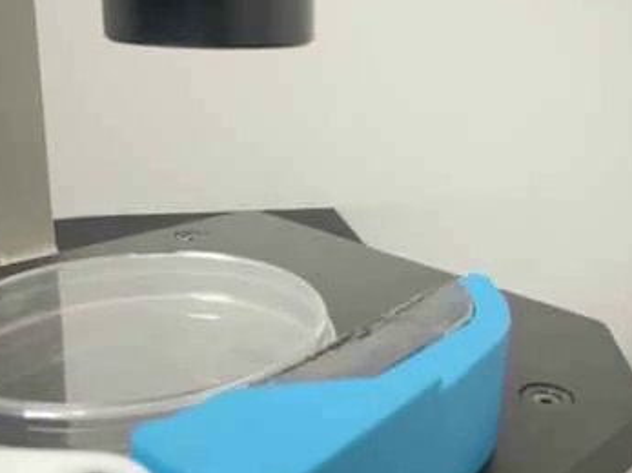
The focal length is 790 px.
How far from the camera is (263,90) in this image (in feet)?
2.950

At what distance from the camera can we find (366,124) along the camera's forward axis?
35.10 inches

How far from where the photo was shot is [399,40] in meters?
0.850

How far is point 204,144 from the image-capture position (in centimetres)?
93.6

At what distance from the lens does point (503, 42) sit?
82.9 centimetres

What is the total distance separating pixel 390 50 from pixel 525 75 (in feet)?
0.490

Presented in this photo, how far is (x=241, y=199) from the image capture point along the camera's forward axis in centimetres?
95.1

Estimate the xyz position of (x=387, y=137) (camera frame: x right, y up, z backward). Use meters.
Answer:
(0.081, 0.113, -0.894)

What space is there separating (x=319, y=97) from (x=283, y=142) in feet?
0.230

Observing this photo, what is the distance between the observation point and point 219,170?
943mm

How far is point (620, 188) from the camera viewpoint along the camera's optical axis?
0.856m

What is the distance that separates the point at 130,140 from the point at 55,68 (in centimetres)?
11.3

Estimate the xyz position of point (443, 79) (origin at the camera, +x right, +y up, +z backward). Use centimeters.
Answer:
(14.0, 17.4, -85.7)

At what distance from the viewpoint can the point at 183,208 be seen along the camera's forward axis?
0.972 metres

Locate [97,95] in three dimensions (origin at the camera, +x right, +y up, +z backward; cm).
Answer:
(-24.9, 16.3, -93.0)
